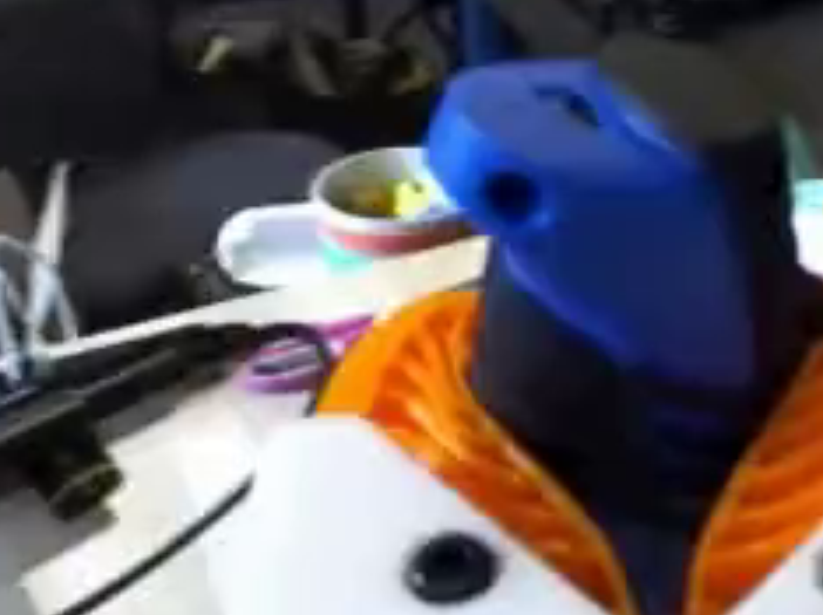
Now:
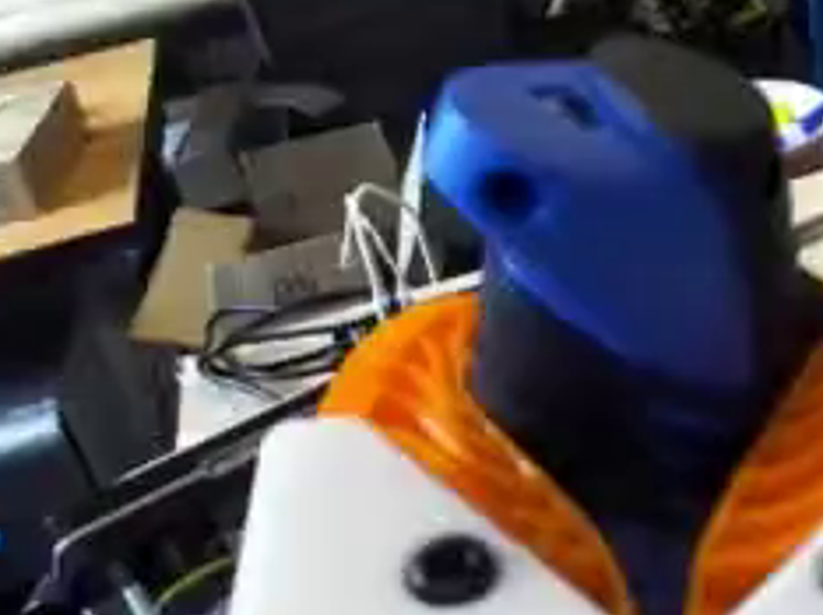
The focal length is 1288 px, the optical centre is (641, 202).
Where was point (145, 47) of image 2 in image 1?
out of view
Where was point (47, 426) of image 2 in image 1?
out of view
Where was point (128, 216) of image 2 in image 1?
out of view
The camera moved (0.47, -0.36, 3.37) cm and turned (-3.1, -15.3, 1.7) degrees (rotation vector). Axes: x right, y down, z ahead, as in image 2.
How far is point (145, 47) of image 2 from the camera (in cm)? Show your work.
Match in image 1: out of view, so can't triangulate
Depth ≈ 153.2 cm
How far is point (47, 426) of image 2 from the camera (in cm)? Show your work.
Match in image 1: out of view, so can't triangulate
Depth ≈ 122.5 cm
